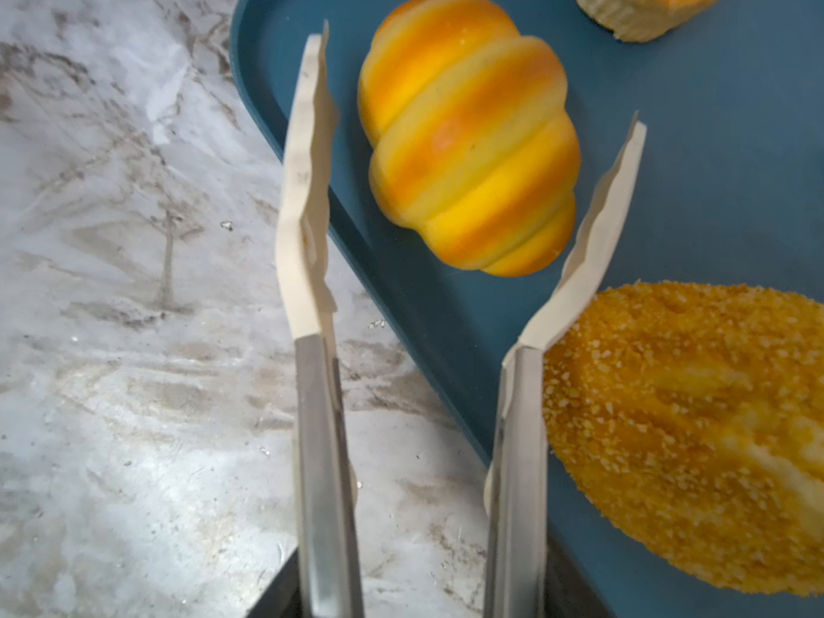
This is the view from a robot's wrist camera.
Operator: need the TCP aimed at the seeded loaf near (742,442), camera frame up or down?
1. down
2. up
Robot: 2
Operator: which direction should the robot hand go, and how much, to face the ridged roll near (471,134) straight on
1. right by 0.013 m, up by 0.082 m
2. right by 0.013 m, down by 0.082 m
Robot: 1
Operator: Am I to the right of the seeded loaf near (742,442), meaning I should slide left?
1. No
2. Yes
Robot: 1
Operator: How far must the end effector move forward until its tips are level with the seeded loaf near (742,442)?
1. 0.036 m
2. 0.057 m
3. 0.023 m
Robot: 3
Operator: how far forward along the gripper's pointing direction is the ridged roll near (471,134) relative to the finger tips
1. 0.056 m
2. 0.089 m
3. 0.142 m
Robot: 1
